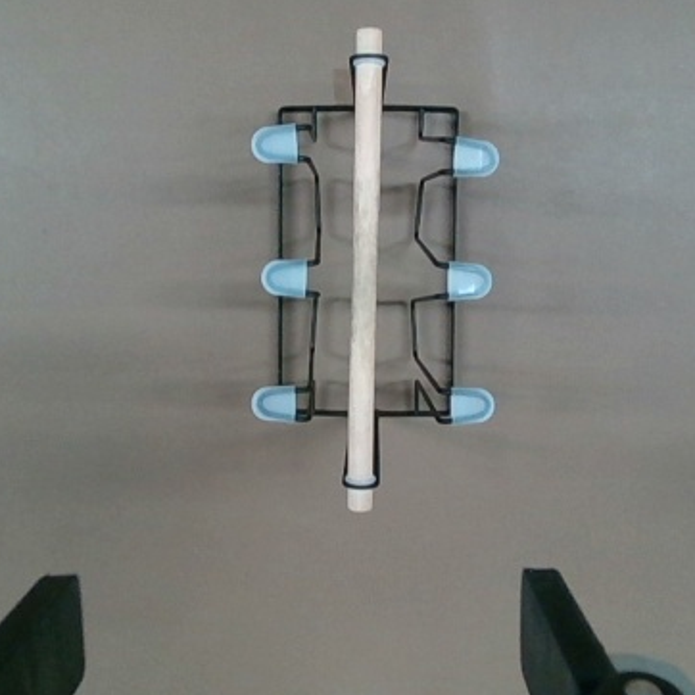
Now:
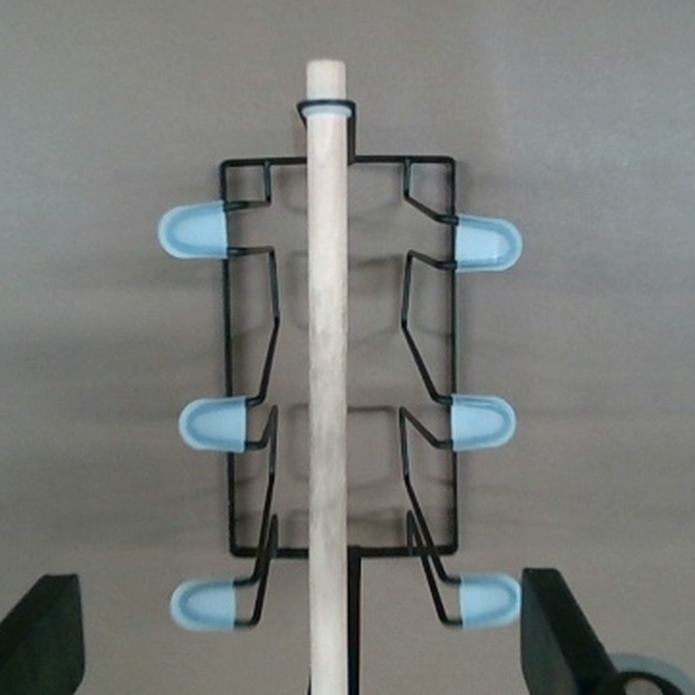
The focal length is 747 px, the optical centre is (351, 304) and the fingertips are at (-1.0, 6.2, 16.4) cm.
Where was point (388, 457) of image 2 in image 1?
[402, 341]
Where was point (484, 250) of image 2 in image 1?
[473, 162]
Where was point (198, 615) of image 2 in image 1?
[270, 411]
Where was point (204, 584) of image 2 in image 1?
[274, 390]
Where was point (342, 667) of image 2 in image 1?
[370, 438]
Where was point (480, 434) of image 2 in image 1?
[468, 290]
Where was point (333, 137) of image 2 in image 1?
[373, 81]
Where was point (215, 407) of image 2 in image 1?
[285, 266]
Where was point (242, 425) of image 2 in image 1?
[305, 278]
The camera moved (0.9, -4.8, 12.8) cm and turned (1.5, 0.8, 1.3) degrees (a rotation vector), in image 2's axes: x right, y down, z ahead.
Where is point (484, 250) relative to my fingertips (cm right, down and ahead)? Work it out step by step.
In image 1: (473, 162)
Lens distortion: small
Corrected for the turn = (473, 162) rotated by (-1.5, -0.8, -1.3) degrees = (459, 180)
Parallax in y = 180 - 250 = -70 px
Pixels from centre = 180 - 304 = -124 px
Depth = (focal length · move down - pixels from centre · move ahead) / parallax = (747 · (-4.8) - (-124) · 12.8) / (-70) = (-3585.6 - (-1587.2)) / (-70) = -1998.4 / (-70) = 28.5 cm
Right of the camera = (x - centre x) · depth / focal length = (484 - 351) · 28.5 / 747 = 5.1 cm
Down from the camera = (y - centre y) · depth / focal length = (250 - 304) · 28.5 / 747 = -2.1 cm
Offset = (right, down, depth) - fingertips = (5.1, -2.1, 28.5) - (-1.0, 6.2, 16.4) = (6.1, -8.3, 12.1) cm
Between the fingers? no
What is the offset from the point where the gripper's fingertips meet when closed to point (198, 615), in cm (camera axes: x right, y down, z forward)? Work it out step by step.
In image 1: (270, 411)
Lens distortion: small
Corrected for the turn = (270, 411) rotated by (-1.5, -0.8, -1.3) degrees = (262, 433)
Parallax in y = 433 - 615 = -182 px
Pixels from centre = 433 - 304 = 129 px
Depth = (focal length · move down - pixels from centre · move ahead) / parallax = (747 · (-4.8) - 129 · 12.8) / (-182) = (-3585.6 - 1651.2) / (-182) = -5236.8 / (-182) = 28.8 cm
Right of the camera = (x - centre x) · depth / focal length = (198 - 351) · 28.8 / 747 = -5.9 cm
Down from the camera = (y - centre y) · depth / focal length = (615 - 304) · 28.8 / 747 = 12.0 cm
Offset = (right, down, depth) - fingertips = (-5.9, 12.0, 28.8) - (-1.0, 6.2, 16.4) = (-4.9, 5.8, 12.4) cm
Between the fingers? no
